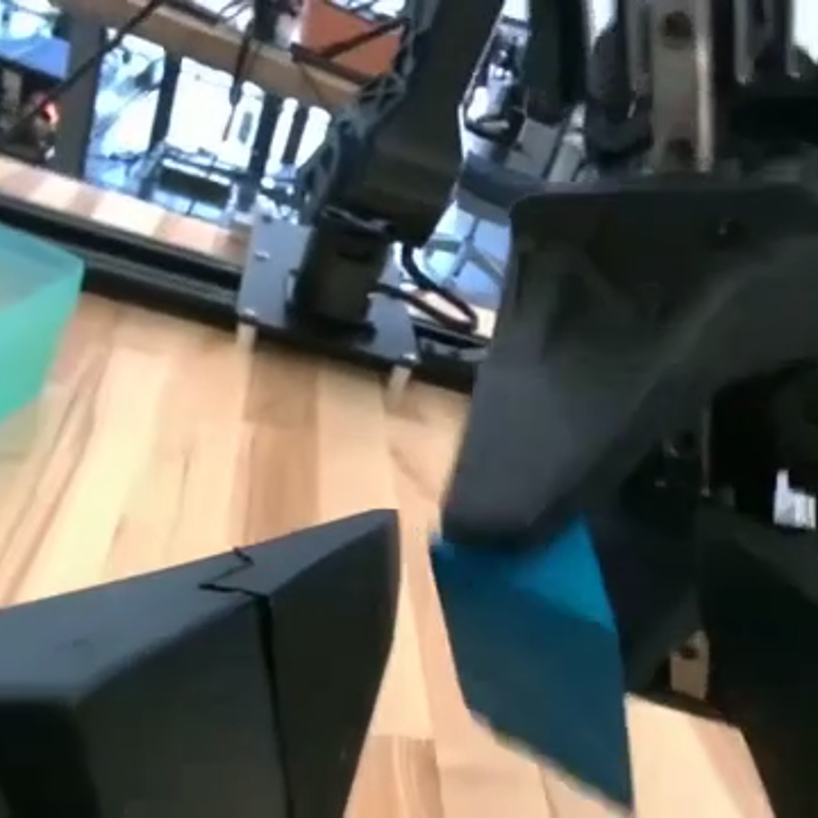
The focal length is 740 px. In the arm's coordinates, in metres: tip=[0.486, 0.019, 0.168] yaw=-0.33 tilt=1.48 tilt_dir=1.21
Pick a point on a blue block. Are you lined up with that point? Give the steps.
Blue block: at (537, 632)
Spot straight below the gripper: (548, 545)
Offset right in the image ≈ -0.005 m
Offset up in the image ≈ -0.024 m
Image right, in the arm's axes = (cos(yaw), sin(yaw)) = (cos(-0.33), sin(-0.33)) = (0.946, -0.324)
Image up, in the arm's axes = (-sin(yaw), cos(yaw)) = (0.324, 0.946)
Move = offset right × image right + offset up × image up = -0.005 × (0.946, -0.324) + (-0.024) × (0.324, 0.946) = (-0.013, -0.021) m
Target = tip + move = (0.486, 0.019) + (-0.013, -0.021) = (0.473, -0.002) m
Distance to move = √((-0.013)² + (-0.021)²) = 0.025 m
Lined up (within 0.02 m)? 0.025 ≥ 0.02, so no
